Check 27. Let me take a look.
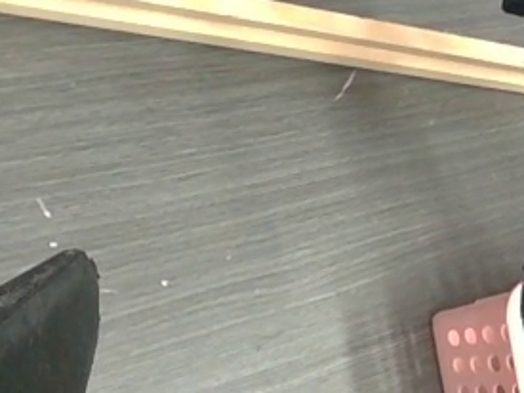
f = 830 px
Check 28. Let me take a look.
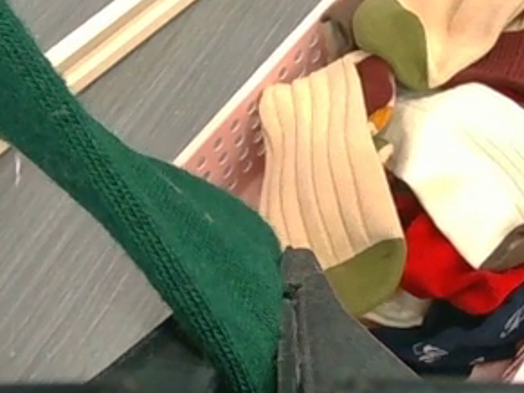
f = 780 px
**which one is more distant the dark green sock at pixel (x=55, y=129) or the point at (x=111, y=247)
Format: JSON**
{"result": "point at (x=111, y=247)"}

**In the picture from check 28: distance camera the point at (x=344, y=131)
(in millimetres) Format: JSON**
{"result_mm": 412}

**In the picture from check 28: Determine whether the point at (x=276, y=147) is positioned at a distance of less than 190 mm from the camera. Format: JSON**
{"result": false}

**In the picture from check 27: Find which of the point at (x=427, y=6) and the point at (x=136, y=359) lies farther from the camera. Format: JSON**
{"result": "point at (x=427, y=6)"}

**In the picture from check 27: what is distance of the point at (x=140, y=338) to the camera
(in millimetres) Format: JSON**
{"result_mm": 395}

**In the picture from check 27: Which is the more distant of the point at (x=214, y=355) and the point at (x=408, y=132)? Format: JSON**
{"result": "point at (x=408, y=132)"}

